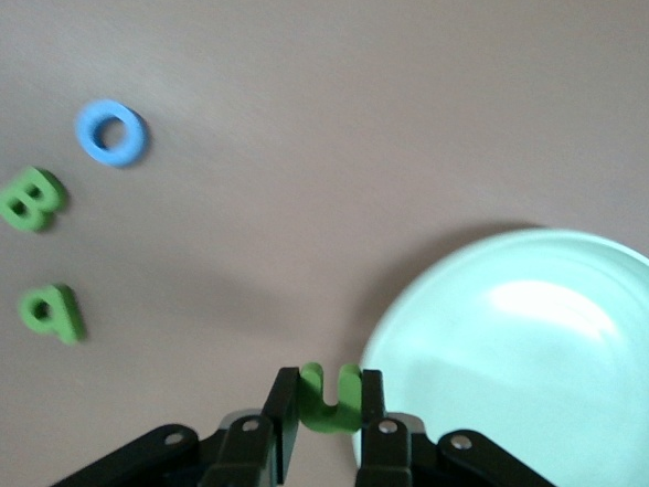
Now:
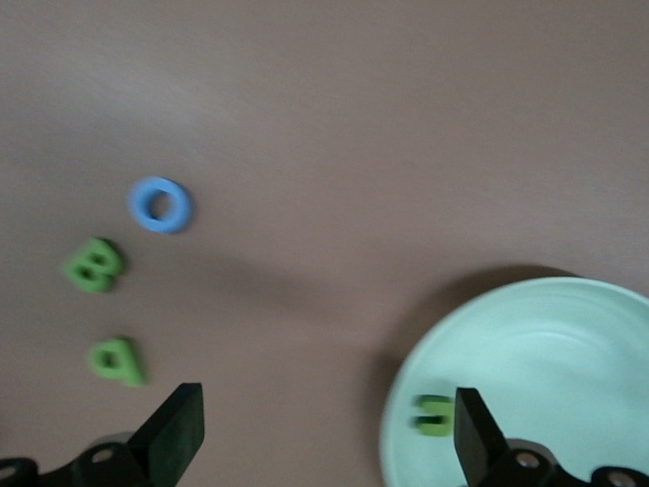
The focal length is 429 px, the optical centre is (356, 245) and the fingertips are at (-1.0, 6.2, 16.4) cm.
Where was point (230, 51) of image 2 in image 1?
out of view
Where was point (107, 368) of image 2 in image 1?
[39, 321]
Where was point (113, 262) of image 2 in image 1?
[51, 197]
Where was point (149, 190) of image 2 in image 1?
[99, 115]
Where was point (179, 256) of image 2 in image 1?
[129, 195]
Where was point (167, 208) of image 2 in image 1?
[119, 137]
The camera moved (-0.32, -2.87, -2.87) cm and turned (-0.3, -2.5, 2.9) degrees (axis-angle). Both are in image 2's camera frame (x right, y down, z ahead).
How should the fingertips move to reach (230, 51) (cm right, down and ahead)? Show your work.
Match in image 1: out of view, so can't triangulate
Depth ≈ 24.7 cm
Right of the camera = (x - centre x) * depth / focal length = (230 - 356) * 24.7 / 429 = -7.3 cm
Down from the camera = (y - centre y) * depth / focal length = (51 - 245) * 24.7 / 429 = -11.2 cm
Offset = (right, down, depth) - fingertips = (-7.3, -11.2, 24.7) - (-1.0, 6.2, 16.4) = (-6.3, -17.4, 8.3) cm
Would closing now pinch that exact spot? no
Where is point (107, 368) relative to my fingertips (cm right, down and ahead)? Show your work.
Match in image 1: (39, 321)
Lens distortion: small
Corrected for the turn = (39, 321) rotated by (0.3, 2.5, -2.9) degrees = (71, 331)
Parallax in y = 331 - 368 = -37 px
Pixels from centre = 331 - 245 = 86 px
Depth = (focal length * move down - pixels from centre * move ahead) / parallax = (429 * (-2.87) - 86 * (-2.87)) / (-37) = (-1231.23 - (-246.82)) / (-37) = -984.41 / (-37) = 26.6 cm
Right of the camera ≈ -15.6 cm
Down from the camera ≈ 7.7 cm
Offset = (right, down, depth) - fingertips = (-15.6, 7.7, 26.6) - (-1.0, 6.2, 16.4) = (-14.6, 1.5, 10.2) cm
Would closing now pinch that exact spot? no
